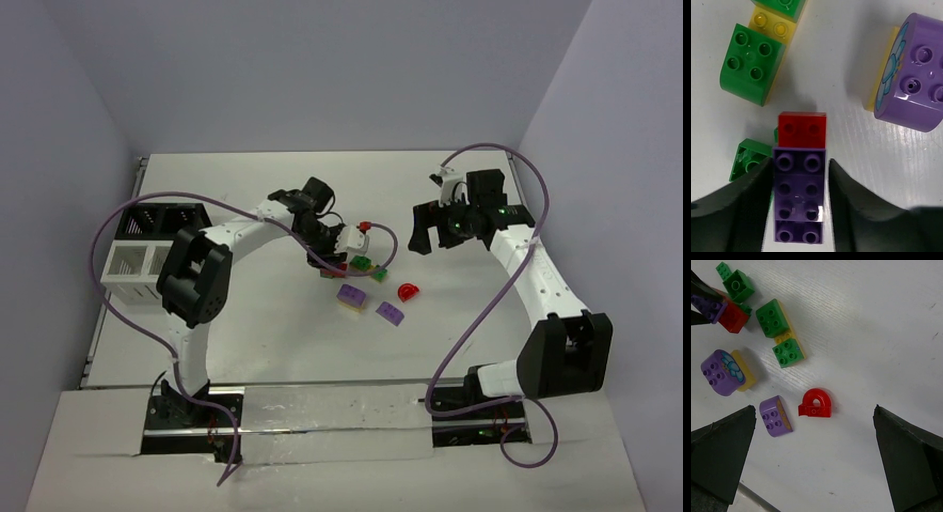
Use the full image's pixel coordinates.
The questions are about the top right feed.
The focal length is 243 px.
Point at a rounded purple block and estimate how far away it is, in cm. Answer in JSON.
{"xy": [927, 68], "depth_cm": 12.5}
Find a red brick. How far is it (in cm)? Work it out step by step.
Position in the image: (803, 129)
Endpoints: (777, 129), (825, 131)
Span in pixels = sqrt((825 - 777)**2 + (131 - 129)**2) = 48 px
Actual span ~ 3.1 cm
Depth = focal length * actual span / span in pixels = 243 * 3.1 / 48 = 15.7 cm
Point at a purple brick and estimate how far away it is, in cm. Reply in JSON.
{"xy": [799, 200], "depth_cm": 14.6}
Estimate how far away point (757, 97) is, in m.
0.166
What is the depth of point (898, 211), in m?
0.075
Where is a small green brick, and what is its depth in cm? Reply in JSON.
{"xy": [750, 159], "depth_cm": 18.4}
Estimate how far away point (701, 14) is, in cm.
17.8
